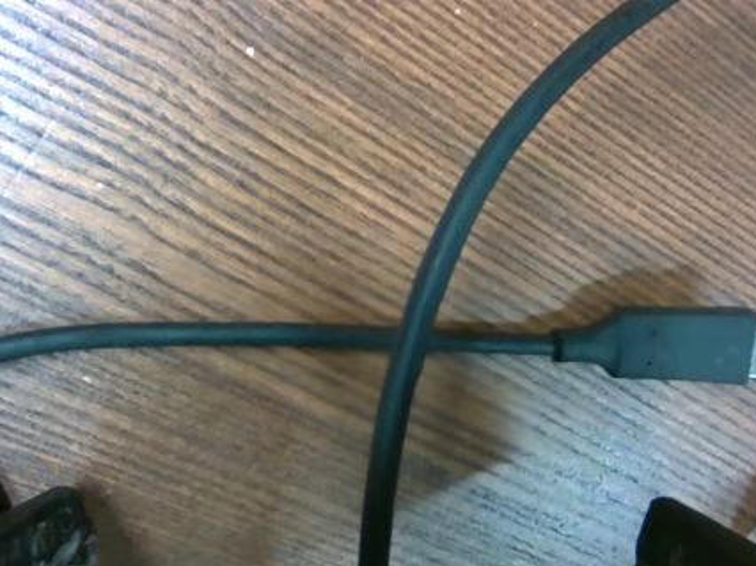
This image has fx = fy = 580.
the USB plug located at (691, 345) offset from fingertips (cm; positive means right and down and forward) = 6.3, -2.0, 2.6
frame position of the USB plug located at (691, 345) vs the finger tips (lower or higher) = higher
